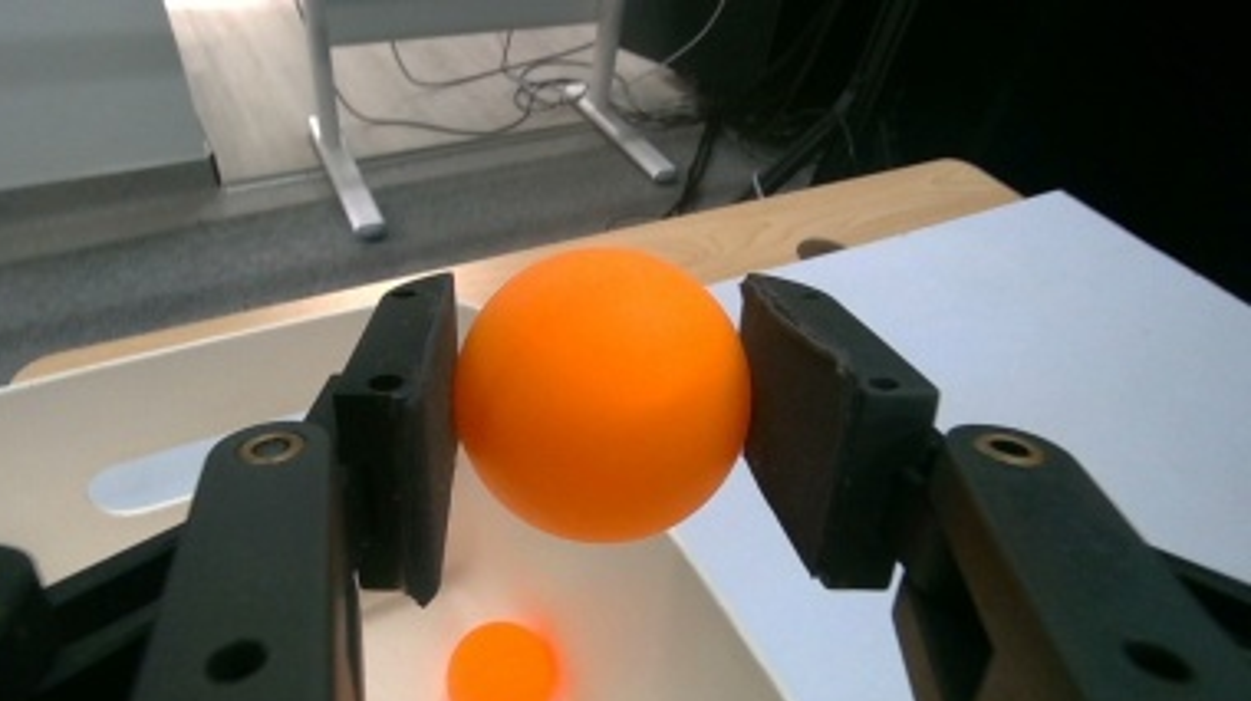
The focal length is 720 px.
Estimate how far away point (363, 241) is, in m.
1.609
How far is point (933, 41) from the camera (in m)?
1.484
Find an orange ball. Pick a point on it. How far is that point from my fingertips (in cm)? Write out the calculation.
Where the fingertips would meet: pixel (584, 364), depth ≈ 10.8 cm
Orange ball: pixel (502, 669), depth ≈ 27.0 cm
Forward = object depth - fingertip depth = 27.0 - 10.8 = 16.2 cm
Right of the fingertips ≈ -2.4 cm
Down from the fingertips ≈ 10.8 cm
Distance = √(forward² + right² + down²) = √(16.2² + (-2.4)² + 10.8²) = 19.6 cm
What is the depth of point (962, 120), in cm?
146.9
